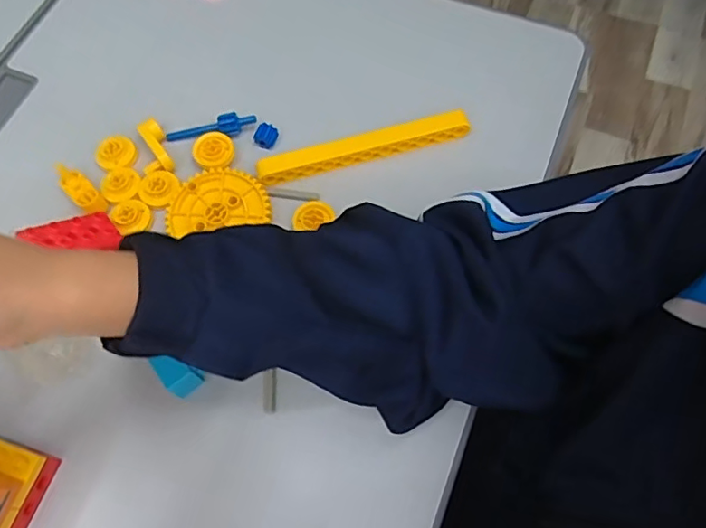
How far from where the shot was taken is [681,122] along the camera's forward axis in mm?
1178

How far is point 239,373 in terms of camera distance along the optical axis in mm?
270

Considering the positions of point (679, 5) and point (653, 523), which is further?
point (679, 5)

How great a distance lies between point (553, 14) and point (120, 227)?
4.312ft

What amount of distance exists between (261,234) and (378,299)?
2.73 inches

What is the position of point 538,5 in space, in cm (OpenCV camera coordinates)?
(45.4, -63.4, 135.8)

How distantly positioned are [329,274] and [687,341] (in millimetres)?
170

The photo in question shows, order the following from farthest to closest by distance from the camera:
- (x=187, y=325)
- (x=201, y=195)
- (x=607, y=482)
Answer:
(x=201, y=195) → (x=607, y=482) → (x=187, y=325)

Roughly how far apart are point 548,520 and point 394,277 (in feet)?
0.629

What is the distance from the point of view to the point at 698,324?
238mm

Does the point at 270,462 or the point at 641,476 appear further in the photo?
the point at 270,462

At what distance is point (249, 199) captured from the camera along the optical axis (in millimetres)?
427

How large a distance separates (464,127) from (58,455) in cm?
38.2

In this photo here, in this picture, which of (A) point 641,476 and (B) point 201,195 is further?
(B) point 201,195

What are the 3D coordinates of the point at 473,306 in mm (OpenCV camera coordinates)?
(63, 22, 289)

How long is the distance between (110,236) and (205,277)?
203 mm

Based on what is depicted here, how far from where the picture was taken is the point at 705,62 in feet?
4.011

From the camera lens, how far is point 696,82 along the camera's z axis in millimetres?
1206

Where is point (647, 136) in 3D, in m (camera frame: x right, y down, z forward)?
(0.634, -0.273, 1.190)

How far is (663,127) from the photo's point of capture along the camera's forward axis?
1184 millimetres

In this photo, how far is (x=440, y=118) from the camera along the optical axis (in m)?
0.442

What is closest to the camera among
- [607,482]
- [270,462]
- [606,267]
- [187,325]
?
[187,325]

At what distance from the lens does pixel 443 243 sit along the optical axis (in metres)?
0.316
